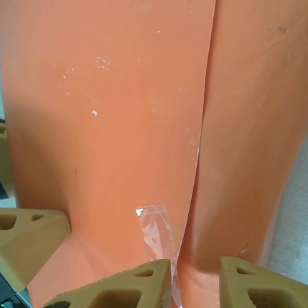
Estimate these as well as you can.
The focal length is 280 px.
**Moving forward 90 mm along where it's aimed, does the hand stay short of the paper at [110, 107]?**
no

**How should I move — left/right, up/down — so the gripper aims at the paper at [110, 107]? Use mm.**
left 34 mm; up 45 mm

